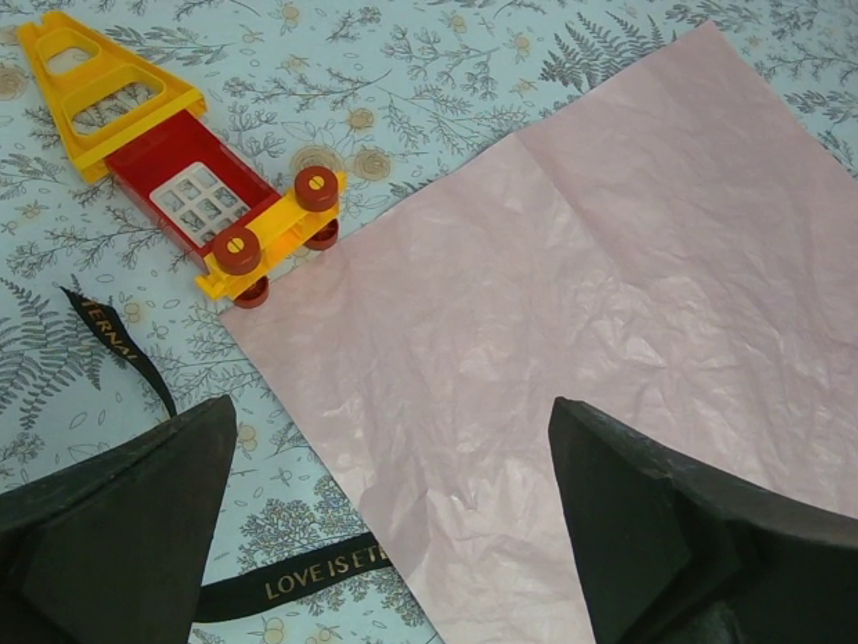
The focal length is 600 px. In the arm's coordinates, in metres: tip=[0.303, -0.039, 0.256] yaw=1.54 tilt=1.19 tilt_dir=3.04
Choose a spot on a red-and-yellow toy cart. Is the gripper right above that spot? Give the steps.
Red-and-yellow toy cart: pixel (240, 225)
Spot straight below the gripper: (320, 484)
Offset right in the image: about -0.060 m
Offset up in the image: about 0.149 m
Image right, in the arm's axes = (cos(yaw), sin(yaw)) = (cos(1.54), sin(1.54)) = (0.031, 1.000)
Image up, in the arm's axes = (-sin(yaw), cos(yaw)) = (-1.000, 0.031)
Move = offset right * image right + offset up * image up = -0.060 * (0.031, 1.000) + 0.149 * (-1.000, 0.031) = (-0.151, -0.055) m
New position = tip + move = (0.303, -0.039) + (-0.151, -0.055) = (0.152, -0.094) m
Distance to move = sqrt((-0.151)^2 + (-0.055)^2) = 0.161 m
Lined up (within 0.02 m)? 0.161 >= 0.02, so no
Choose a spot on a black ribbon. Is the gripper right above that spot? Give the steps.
Black ribbon: pixel (101, 317)
Spot straight below the gripper: (320, 484)
Offset right in the image: about -0.142 m
Offset up in the image: about 0.097 m
Image right, in the arm's axes = (cos(yaw), sin(yaw)) = (cos(1.54), sin(1.54)) = (0.031, 1.000)
Image up, in the arm's axes = (-sin(yaw), cos(yaw)) = (-1.000, 0.031)
Move = offset right * image right + offset up * image up = -0.142 * (0.031, 1.000) + 0.097 * (-1.000, 0.031) = (-0.101, -0.139) m
New position = tip + move = (0.303, -0.039) + (-0.101, -0.139) = (0.202, -0.178) m
Distance to move = sqrt((-0.101)^2 + (-0.139)^2) = 0.172 m
Lined up (within 0.02 m)? 0.172 >= 0.02, so no
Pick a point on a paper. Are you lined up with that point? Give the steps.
Paper: pixel (652, 269)
Spot straight below the gripper: (320, 484)
Offset right in the image: about 0.250 m
Offset up in the image: about 0.169 m
Image right, in the arm's axes = (cos(yaw), sin(yaw)) = (cos(1.54), sin(1.54)) = (0.031, 1.000)
Image up, in the arm's axes = (-sin(yaw), cos(yaw)) = (-1.000, 0.031)
Move = offset right * image right + offset up * image up = 0.250 * (0.031, 1.000) + 0.169 * (-1.000, 0.031) = (-0.161, 0.255) m
New position = tip + move = (0.303, -0.039) + (-0.161, 0.255) = (0.142, 0.216) m
Distance to move = sqrt((-0.161)^2 + 0.255^2) = 0.302 m
Lined up (within 0.02 m)? 0.302 >= 0.02, so no
